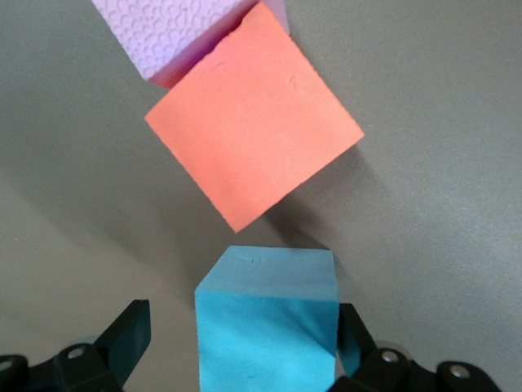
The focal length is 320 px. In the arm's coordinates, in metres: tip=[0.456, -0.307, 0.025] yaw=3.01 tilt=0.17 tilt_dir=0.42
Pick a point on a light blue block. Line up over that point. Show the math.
Light blue block: at (267, 322)
Spot straight below the gripper: (243, 319)
Offset right in the picture ≈ 0.017 m
Offset up in the picture ≈ 0.016 m
Picture right, in the arm's axes = (cos(yaw), sin(yaw)) = (cos(3.01), sin(3.01)) = (-0.991, 0.131)
Picture up, in the arm's axes = (-sin(yaw), cos(yaw)) = (-0.131, -0.991)
Move = offset right * picture right + offset up * picture up = 0.017 * (-0.991, 0.131) + 0.016 * (-0.131, -0.991) = (-0.019, -0.014) m
Goal = tip + move = (0.456, -0.307) + (-0.019, -0.014) = (0.437, -0.321) m
Length of the move = sqrt((-0.019)^2 + (-0.014)^2) = 0.024 m
Lined up before moving (within 0.02 m)? 0.024 >= 0.02, so no
